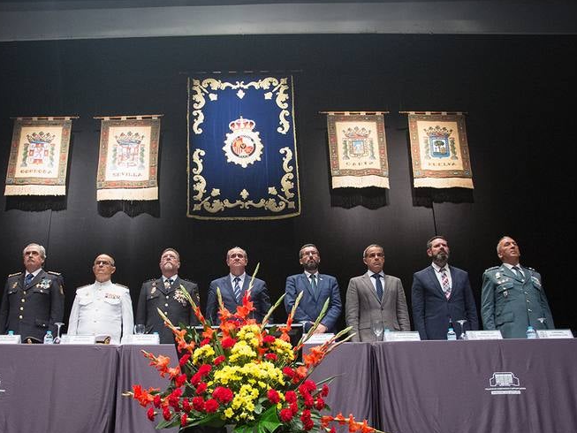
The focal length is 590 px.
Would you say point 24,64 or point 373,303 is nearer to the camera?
point 373,303

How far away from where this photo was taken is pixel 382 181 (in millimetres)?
5299

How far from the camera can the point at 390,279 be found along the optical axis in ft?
14.5

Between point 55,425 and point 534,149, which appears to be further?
point 534,149

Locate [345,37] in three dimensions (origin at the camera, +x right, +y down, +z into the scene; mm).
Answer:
(535, -1698, 5816)

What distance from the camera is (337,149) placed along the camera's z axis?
5.36 meters

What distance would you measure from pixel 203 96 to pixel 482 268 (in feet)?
9.58

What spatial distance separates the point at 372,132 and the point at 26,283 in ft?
10.6

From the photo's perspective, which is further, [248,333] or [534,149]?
[534,149]

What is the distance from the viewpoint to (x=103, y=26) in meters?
5.61

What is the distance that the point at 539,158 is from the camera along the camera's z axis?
552 cm

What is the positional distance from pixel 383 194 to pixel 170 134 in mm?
2007

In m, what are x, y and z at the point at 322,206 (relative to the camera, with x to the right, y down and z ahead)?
(0.29, -0.08, 5.27)

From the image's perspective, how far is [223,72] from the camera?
5.59m

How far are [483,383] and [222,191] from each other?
109 inches

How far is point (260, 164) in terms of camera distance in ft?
17.1

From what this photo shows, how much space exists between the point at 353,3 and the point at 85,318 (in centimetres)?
386

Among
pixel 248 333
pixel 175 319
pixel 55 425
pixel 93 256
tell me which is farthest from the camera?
pixel 93 256

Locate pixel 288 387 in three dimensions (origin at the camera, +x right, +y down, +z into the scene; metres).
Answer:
(0.00, 0.67, 2.25)

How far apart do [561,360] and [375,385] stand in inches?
39.8

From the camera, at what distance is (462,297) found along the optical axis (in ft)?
14.6

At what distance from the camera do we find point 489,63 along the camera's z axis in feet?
19.1

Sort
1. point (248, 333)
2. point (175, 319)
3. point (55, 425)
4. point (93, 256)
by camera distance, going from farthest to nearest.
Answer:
point (93, 256)
point (175, 319)
point (55, 425)
point (248, 333)
